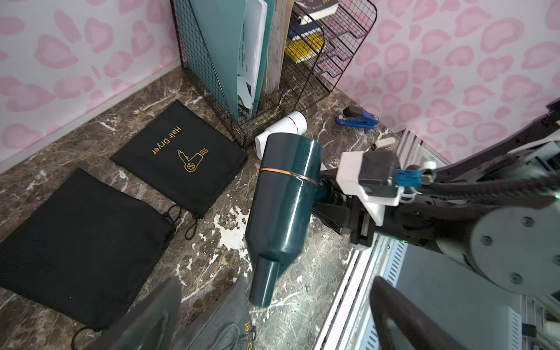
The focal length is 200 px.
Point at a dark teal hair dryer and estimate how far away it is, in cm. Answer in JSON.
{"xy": [290, 166], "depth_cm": 19.4}
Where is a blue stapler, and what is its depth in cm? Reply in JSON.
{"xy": [356, 118], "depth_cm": 65.7}
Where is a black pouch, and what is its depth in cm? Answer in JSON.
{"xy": [80, 257], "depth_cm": 36.1}
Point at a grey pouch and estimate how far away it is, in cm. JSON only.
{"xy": [222, 330], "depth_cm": 31.9}
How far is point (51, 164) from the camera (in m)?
0.418
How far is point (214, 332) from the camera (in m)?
0.315
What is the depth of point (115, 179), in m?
0.438
